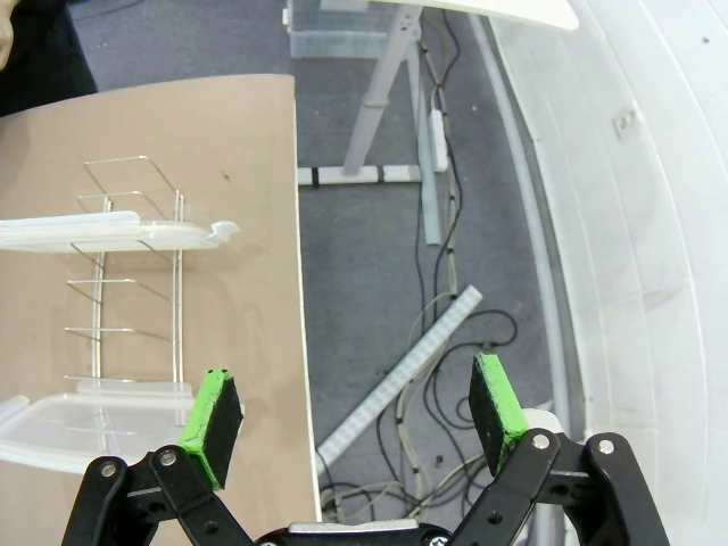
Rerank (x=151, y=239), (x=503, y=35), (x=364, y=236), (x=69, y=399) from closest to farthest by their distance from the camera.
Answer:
(x=151, y=239) → (x=69, y=399) → (x=364, y=236) → (x=503, y=35)

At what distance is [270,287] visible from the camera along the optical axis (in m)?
0.395

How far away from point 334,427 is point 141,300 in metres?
0.976

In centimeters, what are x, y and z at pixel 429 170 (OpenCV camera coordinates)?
(24.0, -40.8, 147.2)

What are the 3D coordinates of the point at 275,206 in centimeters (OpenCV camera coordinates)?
(-9.0, -7.7, 41.4)

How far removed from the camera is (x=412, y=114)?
1536 millimetres

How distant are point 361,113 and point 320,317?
2.084 ft

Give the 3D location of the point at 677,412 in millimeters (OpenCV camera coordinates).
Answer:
(865, 362, 868)

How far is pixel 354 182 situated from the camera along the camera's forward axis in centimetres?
141.8

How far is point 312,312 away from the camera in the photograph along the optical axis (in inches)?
51.33

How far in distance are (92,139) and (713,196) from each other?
1.225 metres

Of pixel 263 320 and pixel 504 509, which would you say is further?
pixel 263 320

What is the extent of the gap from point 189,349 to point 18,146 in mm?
367

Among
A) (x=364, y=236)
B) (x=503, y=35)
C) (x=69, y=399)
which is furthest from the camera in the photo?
(x=503, y=35)

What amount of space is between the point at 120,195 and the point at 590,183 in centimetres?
135.0

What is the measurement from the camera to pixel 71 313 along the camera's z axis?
35.4 centimetres

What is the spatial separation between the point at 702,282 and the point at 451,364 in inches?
32.48

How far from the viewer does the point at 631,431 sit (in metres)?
1.050

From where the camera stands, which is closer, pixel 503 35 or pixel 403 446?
pixel 403 446

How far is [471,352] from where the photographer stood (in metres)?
1.352

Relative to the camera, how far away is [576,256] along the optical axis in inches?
53.19

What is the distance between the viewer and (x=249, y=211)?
0.409 metres

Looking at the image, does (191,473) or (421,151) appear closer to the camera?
(191,473)
